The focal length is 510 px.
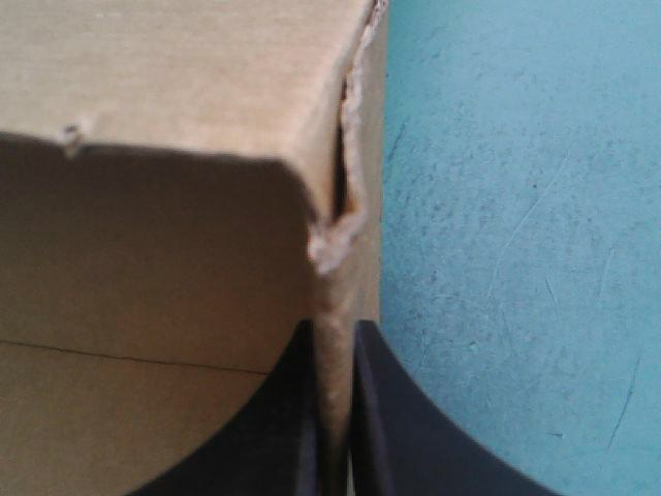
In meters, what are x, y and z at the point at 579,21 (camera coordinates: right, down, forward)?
(0.150, -0.121, 0.308)

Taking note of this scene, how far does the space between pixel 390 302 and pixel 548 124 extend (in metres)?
0.133

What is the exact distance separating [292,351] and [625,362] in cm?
19.4

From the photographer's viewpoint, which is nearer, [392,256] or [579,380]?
[579,380]

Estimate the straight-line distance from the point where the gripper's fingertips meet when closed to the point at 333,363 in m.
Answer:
0.037

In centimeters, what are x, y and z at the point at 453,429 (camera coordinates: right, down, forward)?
(1.8, 3.0, 7.6)

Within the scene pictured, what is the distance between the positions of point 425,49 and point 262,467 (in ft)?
0.975

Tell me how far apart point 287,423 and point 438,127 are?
0.801 ft

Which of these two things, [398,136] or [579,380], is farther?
[398,136]

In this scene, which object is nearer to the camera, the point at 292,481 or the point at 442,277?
the point at 292,481

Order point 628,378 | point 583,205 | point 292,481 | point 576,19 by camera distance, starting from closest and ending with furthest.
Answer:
point 292,481
point 628,378
point 583,205
point 576,19

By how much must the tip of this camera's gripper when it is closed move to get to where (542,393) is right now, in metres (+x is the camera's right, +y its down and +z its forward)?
(0.094, 0.044, 0.109)

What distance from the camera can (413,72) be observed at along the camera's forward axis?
0.313 m

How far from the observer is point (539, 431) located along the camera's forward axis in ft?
0.739

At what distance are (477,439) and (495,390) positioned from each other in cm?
2.3

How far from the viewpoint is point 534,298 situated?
248 millimetres

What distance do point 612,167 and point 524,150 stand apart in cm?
4.4

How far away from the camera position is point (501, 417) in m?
0.230

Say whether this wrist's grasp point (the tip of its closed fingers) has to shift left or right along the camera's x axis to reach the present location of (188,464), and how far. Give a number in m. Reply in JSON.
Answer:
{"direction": "left", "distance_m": 0.019}

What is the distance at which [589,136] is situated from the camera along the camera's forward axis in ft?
0.910

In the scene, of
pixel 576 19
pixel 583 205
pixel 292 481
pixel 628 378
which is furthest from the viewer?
pixel 576 19

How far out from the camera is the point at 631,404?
22.4cm

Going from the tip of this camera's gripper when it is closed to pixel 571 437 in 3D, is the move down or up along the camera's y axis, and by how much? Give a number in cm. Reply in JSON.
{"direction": "down", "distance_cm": 6.0}

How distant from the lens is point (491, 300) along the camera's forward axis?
0.251 meters

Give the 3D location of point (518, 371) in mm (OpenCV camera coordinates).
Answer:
(87, 68, 236)

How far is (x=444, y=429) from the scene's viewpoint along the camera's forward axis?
7.6 centimetres

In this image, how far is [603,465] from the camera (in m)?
0.216
